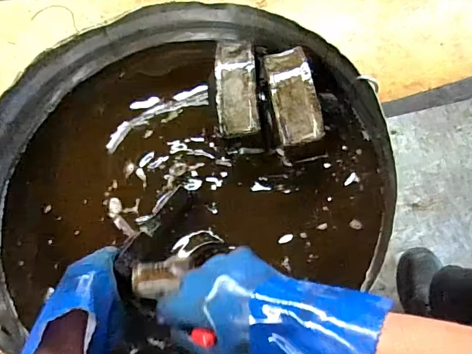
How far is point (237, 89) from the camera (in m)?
0.584
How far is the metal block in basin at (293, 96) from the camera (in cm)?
58.0
